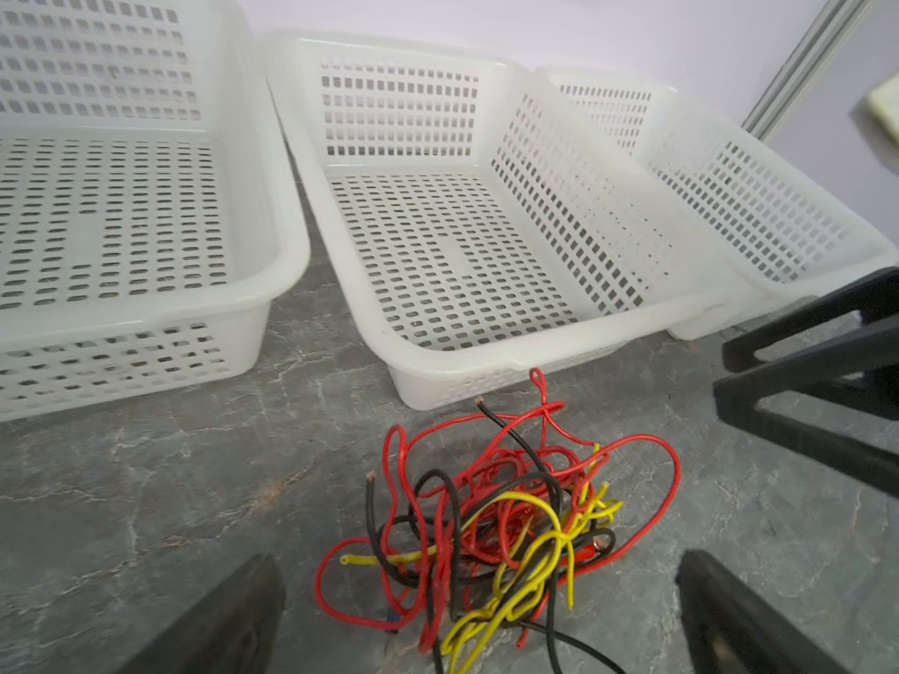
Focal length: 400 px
forward gap from the gripper tips along the approach axis to the white basket seen at column 102, row 245: 23 cm
the white basket seen at column 102, row 245 offset from gripper (L/R): left: 26 cm
the white basket seen at column 102, row 245 vertical displacement from gripper boresight, wrist camera: up: 2 cm
